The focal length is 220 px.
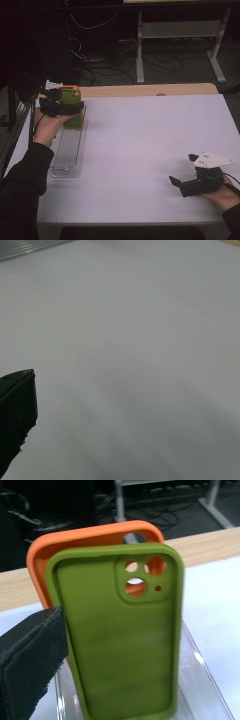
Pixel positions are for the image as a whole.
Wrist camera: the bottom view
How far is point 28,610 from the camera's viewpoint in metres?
0.295

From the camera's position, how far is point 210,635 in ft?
0.782

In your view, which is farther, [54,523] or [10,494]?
[54,523]

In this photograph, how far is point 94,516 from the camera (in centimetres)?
141.4

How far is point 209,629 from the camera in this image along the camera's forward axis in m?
0.243

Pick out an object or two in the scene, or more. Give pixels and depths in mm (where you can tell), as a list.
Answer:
- orange phone case (86, 540): 118 mm
- green phone case (123, 641): 149 mm
- clear slotted rack (201, 685)

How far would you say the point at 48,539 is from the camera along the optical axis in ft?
0.378

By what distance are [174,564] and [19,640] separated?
86mm

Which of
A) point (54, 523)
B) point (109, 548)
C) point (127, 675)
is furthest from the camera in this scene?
point (54, 523)

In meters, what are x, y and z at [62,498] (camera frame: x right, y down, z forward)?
(-0.342, -0.618, 1.374)

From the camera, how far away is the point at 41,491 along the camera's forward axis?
1.365 metres

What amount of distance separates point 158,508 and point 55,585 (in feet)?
6.025

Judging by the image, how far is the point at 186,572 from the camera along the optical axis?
12.08 inches

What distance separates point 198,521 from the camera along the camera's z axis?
162.7 centimetres

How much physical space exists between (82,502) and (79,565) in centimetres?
138.4

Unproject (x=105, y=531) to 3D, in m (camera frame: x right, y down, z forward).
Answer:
(-0.007, -0.036, 0.117)

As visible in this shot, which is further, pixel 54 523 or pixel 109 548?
pixel 54 523
